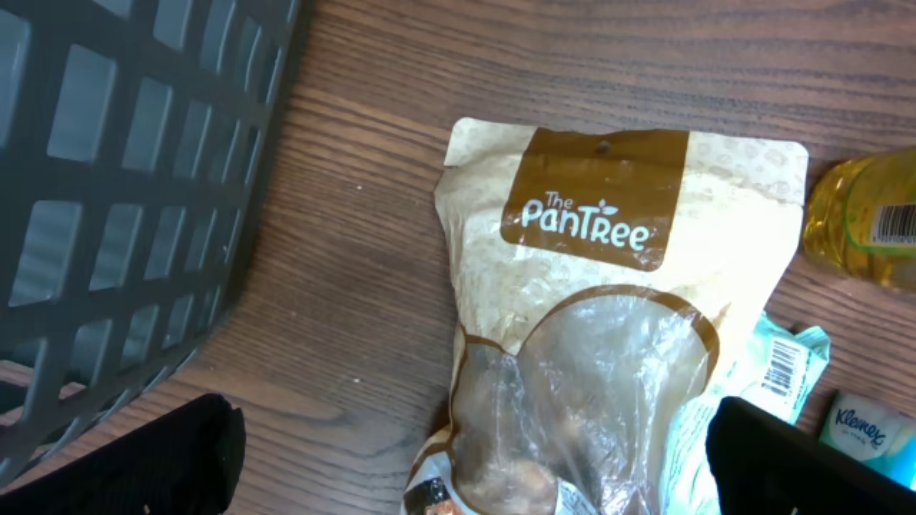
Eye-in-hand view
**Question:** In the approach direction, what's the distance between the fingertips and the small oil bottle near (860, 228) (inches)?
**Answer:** 4.5 inches.

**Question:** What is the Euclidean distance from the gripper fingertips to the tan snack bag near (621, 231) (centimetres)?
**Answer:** 12.9 centimetres in a straight line.

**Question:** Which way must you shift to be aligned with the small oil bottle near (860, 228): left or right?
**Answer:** Pretty sure it's right.

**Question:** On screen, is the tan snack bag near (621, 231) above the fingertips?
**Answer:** Yes.

